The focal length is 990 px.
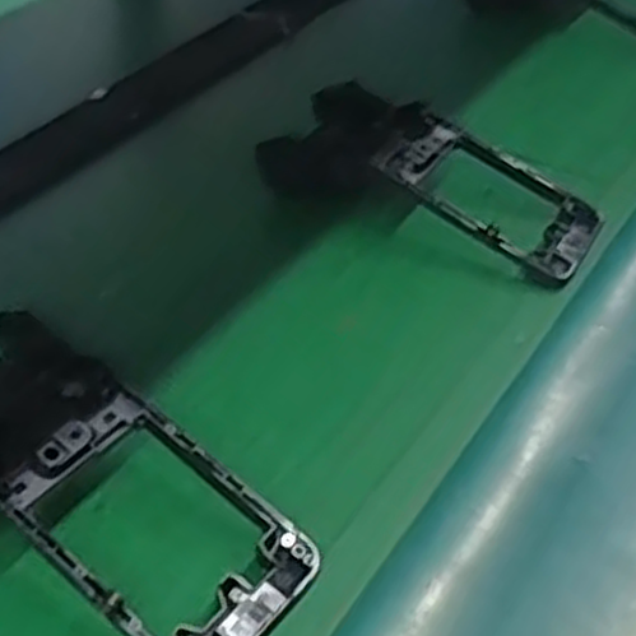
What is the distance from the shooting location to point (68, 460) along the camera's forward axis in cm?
36.8

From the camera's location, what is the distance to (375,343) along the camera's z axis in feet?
1.57

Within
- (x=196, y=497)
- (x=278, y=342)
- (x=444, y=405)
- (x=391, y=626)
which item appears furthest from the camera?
(x=278, y=342)

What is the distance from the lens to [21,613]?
0.35 metres

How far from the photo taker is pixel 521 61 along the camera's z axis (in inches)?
28.98

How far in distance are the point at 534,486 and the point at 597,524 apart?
0.088 ft

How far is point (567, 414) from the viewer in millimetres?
418

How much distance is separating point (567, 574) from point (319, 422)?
13.1 centimetres

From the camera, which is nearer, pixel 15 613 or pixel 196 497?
pixel 15 613

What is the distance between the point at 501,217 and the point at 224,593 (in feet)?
1.00

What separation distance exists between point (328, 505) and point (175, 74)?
1.202 feet

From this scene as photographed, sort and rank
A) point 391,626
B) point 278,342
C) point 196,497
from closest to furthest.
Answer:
point 391,626, point 196,497, point 278,342

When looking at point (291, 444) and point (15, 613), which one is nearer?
point (15, 613)

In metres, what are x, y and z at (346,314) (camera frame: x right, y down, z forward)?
(0.014, -0.002, 0.497)

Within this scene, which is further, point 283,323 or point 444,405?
point 283,323

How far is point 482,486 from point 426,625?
0.236 ft

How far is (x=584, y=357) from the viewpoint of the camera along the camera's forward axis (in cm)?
44.5

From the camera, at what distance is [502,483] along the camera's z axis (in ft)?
1.29

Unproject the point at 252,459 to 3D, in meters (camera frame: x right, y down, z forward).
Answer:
(-0.028, 0.062, 0.432)

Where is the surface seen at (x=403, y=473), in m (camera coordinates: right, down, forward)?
(0.035, 0.064, 0.406)

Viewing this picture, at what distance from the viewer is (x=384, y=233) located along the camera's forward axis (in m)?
0.54

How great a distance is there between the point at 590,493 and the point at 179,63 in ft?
1.36

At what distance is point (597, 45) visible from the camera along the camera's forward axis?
0.72m
